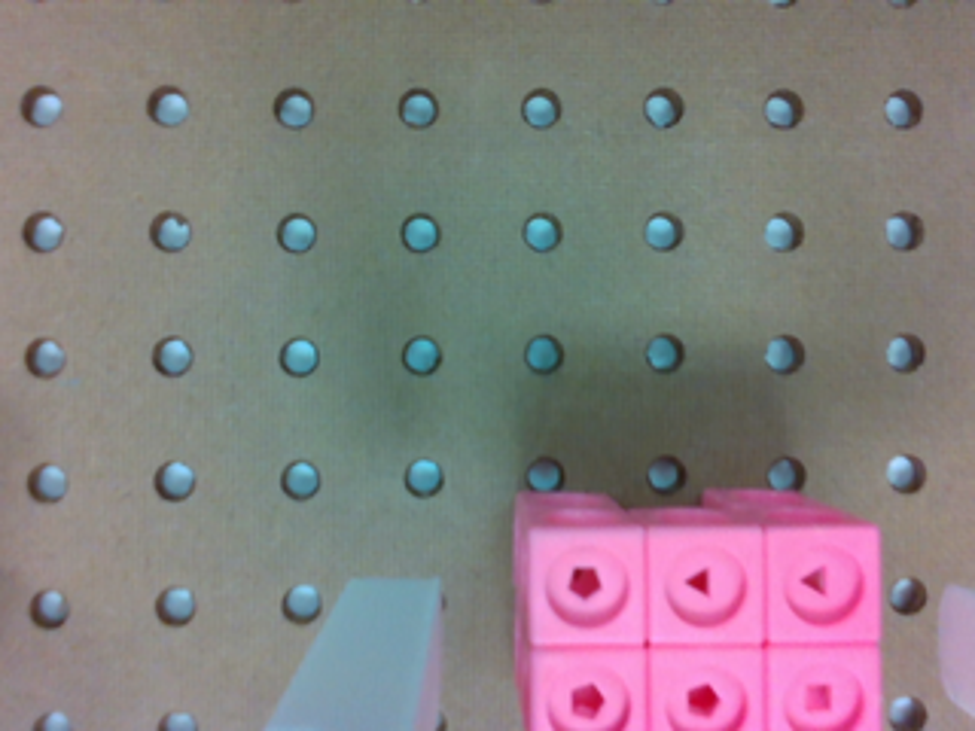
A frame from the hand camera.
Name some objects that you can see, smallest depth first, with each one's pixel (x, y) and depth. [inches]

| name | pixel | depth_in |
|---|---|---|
| pink plastic block | [568, 689] | 5.8 |
| pink plastic block | [690, 689] | 5.8 |
| pink plastic block | [702, 568] | 5.8 |
| pink plastic block | [824, 580] | 5.9 |
| pink plastic block | [580, 571] | 5.9 |
| pink plastic block | [824, 686] | 5.9 |

